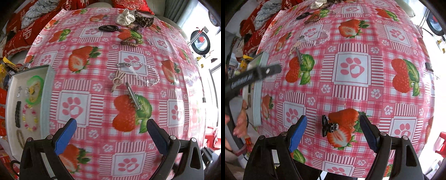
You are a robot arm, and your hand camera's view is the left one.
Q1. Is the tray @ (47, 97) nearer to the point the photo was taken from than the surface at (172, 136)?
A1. no

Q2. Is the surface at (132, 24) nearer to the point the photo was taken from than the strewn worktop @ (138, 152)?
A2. no

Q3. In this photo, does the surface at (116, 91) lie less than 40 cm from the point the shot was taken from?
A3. yes

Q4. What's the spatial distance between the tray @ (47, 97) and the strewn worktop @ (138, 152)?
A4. about 227 mm

